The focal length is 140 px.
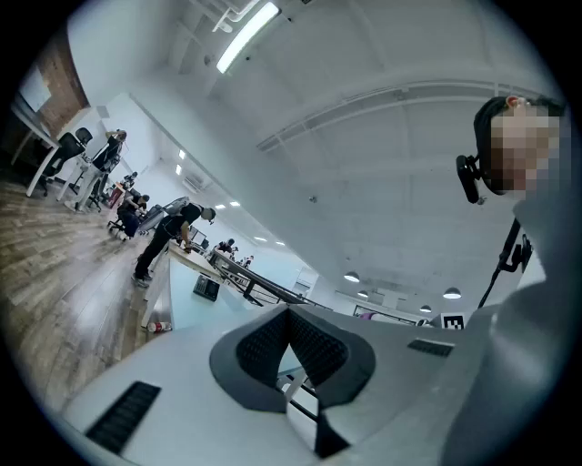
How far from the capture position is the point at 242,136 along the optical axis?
255.9 centimetres

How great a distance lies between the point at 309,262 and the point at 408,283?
4050 millimetres

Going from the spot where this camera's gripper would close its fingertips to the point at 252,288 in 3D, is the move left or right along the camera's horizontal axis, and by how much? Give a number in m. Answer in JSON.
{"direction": "left", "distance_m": 0.461}

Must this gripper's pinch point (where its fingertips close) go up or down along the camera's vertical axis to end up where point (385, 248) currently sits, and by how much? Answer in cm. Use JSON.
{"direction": "down", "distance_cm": 40.3}

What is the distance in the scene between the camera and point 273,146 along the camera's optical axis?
2687 millimetres

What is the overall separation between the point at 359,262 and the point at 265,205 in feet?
12.589

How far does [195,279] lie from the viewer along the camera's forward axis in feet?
3.099

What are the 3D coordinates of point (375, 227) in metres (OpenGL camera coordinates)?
(2.240, 0.157, -3.303)

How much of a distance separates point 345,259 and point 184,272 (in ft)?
16.448

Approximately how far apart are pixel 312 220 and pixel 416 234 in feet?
9.824

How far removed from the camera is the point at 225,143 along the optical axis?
2.373m

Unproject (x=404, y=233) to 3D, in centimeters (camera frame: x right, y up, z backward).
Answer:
(287.6, -1.2, -289.7)

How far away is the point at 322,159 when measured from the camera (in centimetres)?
264.9

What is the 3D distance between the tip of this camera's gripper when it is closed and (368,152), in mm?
2813

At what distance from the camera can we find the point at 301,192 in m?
3.779

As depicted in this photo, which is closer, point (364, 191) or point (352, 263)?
point (364, 191)

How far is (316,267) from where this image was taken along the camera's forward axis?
5.077m

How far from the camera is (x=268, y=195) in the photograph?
3.293m

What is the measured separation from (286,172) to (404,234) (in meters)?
3.436

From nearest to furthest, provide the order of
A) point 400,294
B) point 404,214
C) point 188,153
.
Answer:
point 188,153, point 404,214, point 400,294

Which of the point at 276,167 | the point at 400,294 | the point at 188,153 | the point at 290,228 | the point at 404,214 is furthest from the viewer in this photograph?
the point at 400,294

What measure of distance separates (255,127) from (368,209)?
317.4 centimetres

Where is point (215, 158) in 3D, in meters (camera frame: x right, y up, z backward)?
(-1.461, 1.459, -2.317)

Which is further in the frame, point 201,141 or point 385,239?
point 385,239

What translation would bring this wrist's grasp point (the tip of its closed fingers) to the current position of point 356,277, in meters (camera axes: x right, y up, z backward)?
(2.087, -1.360, -3.932)

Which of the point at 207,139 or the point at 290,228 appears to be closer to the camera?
the point at 207,139

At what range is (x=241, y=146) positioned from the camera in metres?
2.605
